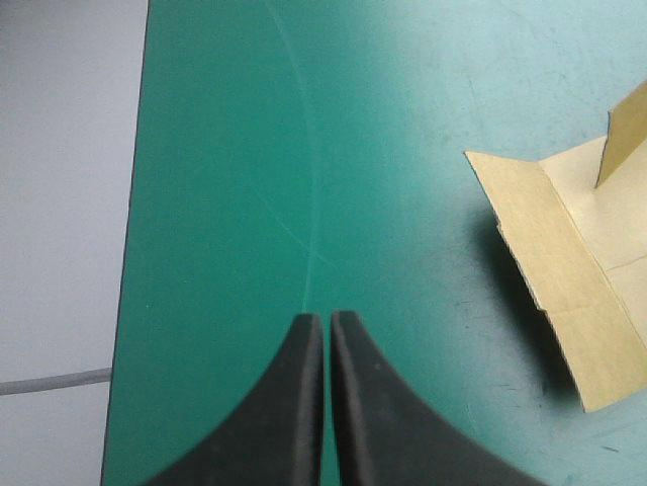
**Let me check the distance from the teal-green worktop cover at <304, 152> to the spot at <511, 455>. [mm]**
Looks like 291 mm.

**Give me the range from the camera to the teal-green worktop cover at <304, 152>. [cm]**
Around 46.6 cm.

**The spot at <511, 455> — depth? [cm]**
It's about 33.6 cm away.

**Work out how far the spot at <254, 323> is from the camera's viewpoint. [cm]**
Somewhere near 41.6 cm.

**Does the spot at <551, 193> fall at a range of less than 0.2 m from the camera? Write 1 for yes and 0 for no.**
0

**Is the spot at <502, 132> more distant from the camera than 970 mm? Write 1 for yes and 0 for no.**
0

